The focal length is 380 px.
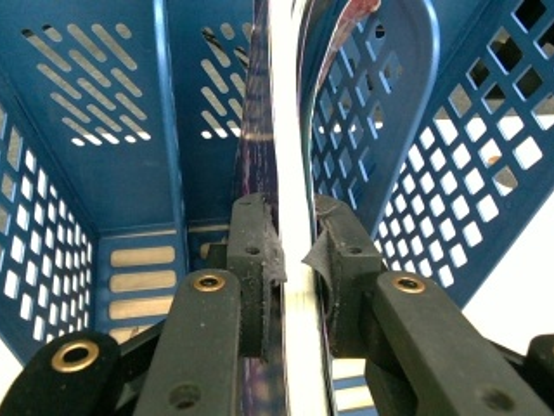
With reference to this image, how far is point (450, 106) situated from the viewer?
0.234 meters

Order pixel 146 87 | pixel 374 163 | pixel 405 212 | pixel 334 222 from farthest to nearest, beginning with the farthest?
pixel 405 212 > pixel 146 87 > pixel 374 163 > pixel 334 222

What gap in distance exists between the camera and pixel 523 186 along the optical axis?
0.190 m

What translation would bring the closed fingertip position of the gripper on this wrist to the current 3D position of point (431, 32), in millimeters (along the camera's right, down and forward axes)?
(44, -62, 4)

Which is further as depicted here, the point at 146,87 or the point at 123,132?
the point at 123,132

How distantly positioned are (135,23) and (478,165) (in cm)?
19.6

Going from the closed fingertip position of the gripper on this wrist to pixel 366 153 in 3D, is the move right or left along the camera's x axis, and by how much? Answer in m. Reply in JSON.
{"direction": "right", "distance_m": 0.037}

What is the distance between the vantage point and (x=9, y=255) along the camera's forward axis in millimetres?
171

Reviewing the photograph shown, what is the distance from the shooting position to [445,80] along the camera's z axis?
0.232m

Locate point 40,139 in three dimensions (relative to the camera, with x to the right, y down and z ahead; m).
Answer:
(-0.144, -0.042, 0.219)

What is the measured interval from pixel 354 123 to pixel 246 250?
0.118 meters

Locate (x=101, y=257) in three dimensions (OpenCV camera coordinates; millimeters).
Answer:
(-161, 45, 335)

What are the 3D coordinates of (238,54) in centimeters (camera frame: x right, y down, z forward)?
(-2.1, -8.3, 20.2)

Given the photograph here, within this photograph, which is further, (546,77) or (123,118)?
(123,118)

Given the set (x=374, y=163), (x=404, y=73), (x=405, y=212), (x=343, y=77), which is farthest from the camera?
(x=405, y=212)

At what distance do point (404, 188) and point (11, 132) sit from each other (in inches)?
10.08

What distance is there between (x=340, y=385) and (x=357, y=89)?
253 mm

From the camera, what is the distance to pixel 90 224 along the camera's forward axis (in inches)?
12.50

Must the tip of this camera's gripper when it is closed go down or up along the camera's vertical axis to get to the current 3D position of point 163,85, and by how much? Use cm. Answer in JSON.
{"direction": "up", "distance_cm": 4.2}

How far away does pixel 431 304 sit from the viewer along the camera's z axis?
67mm

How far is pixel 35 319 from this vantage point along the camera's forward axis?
0.193m

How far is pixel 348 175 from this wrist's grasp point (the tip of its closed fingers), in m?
0.084

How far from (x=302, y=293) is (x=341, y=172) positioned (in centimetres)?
12.2

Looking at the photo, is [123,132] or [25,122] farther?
[123,132]

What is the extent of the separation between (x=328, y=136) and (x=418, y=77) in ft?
0.279

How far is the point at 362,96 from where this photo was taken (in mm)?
172

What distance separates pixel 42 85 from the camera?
0.192m
